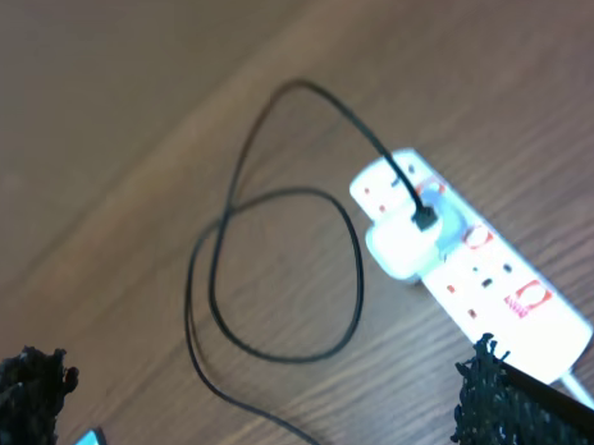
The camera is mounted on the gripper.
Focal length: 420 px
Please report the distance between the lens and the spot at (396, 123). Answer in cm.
40.5 cm.
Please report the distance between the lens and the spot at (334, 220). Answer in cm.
40.5 cm.
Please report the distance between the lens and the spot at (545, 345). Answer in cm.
28.1 cm.
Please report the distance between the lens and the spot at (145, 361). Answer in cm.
46.1 cm.
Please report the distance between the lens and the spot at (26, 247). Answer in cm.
58.7 cm.
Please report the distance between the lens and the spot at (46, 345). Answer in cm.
54.7 cm.
